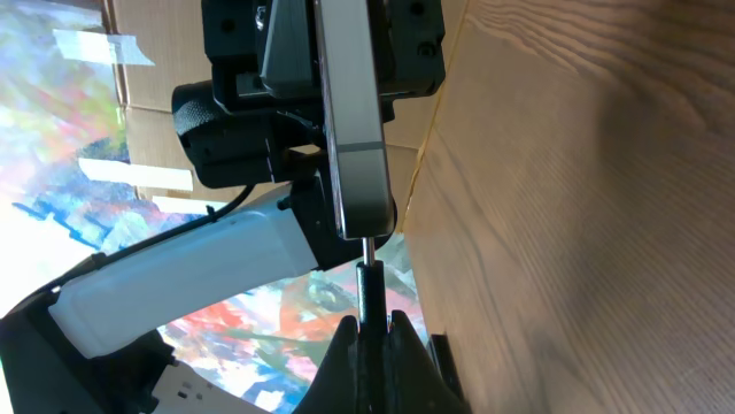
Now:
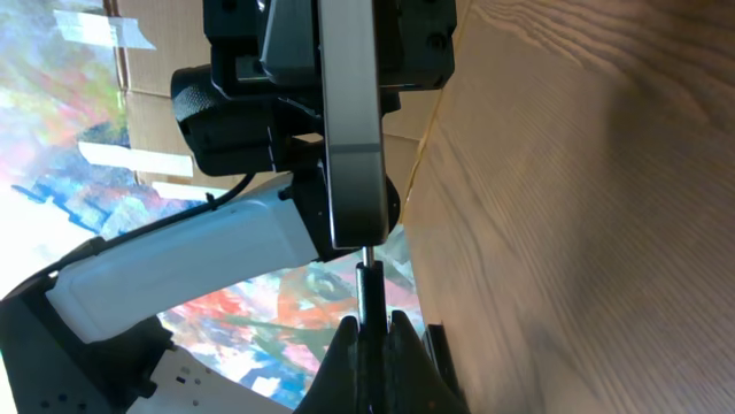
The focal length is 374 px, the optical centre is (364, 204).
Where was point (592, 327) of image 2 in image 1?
[596, 335]
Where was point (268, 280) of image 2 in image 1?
[269, 292]
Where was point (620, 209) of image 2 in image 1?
[621, 215]
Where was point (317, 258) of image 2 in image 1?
[317, 267]
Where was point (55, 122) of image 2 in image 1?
[55, 139]
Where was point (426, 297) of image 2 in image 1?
[429, 306]
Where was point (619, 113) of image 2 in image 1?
[616, 119]
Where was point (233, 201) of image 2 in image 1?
[233, 213]
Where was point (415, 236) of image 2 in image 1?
[415, 245]
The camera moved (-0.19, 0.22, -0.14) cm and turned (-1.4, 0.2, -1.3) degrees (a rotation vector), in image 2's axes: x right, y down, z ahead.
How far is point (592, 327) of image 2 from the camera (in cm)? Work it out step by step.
Match in image 1: (596, 335)
Lens distortion: small
Without the rotation = (596, 335) rotated by (1.4, -0.2, 1.3) degrees = (589, 330)
Parallax in x = 589 - 592 = -3 px, too small to triangulate
Depth ≈ 27.3 cm
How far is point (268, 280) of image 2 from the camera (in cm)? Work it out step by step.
Match in image 1: (269, 292)
Lens distortion: small
Without the rotation = (269, 292) rotated by (1.4, -0.2, 1.3) degrees = (266, 280)
Parallax in x = 266 - 268 = -2 px, too small to triangulate
Depth ≈ 101.6 cm
